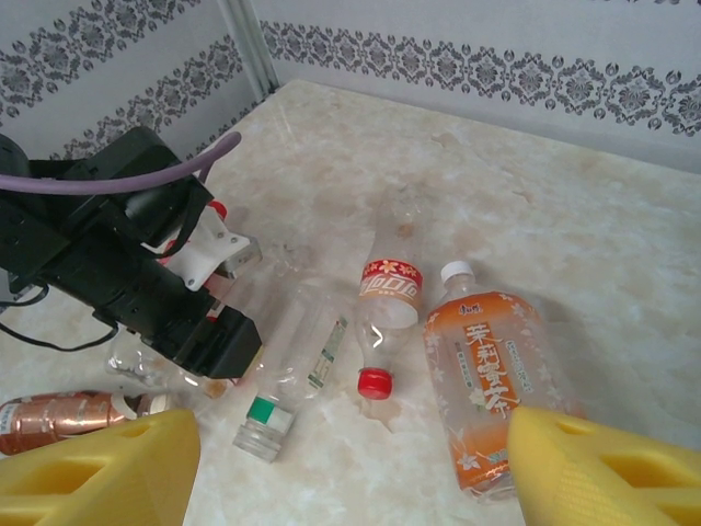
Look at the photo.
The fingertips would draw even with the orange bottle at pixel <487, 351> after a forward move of 200 mm.
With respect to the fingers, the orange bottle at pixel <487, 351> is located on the right.
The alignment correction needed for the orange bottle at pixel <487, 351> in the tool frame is 106 mm right and 129 mm down.
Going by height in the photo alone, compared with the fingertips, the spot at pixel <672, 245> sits higher.
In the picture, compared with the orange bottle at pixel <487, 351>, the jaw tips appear lower.
